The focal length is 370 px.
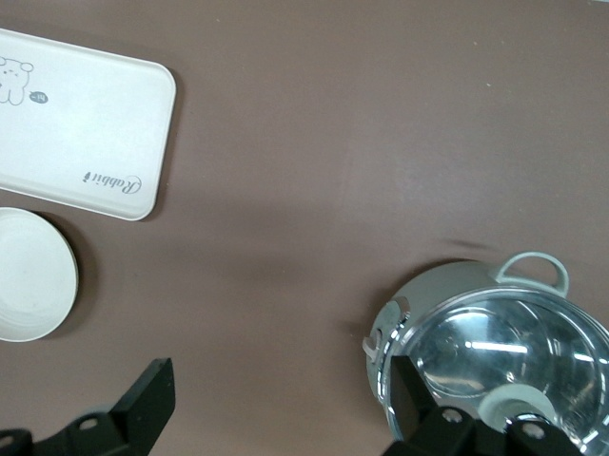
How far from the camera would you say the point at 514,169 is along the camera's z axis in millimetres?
476

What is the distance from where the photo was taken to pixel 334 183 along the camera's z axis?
49.9cm

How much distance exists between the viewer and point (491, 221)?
1.592 feet

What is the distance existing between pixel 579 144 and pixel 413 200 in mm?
219

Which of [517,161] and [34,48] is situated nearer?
[517,161]

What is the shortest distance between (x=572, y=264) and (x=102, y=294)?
0.660 m

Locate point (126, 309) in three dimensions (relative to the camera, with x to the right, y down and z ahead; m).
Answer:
(-0.268, 0.119, 0.543)

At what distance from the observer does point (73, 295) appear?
0.525m

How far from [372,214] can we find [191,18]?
362 millimetres

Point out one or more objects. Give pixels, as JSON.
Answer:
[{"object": "glass lid", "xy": [510, 355]}]

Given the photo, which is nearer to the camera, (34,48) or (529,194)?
(529,194)

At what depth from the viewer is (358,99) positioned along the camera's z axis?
1.593 ft

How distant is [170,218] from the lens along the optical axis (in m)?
0.524

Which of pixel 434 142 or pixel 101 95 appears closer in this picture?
pixel 434 142

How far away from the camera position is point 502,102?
18.49 inches

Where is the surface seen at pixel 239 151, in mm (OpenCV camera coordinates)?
(-93, -108, 507)

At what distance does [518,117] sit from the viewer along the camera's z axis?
1.541ft

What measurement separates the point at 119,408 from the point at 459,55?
51.8 centimetres
